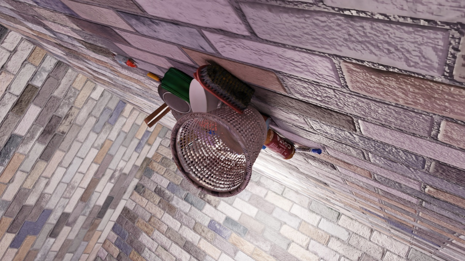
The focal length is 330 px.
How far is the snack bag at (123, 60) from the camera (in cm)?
118.7
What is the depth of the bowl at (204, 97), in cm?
93.3
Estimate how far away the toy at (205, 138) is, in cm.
132.3
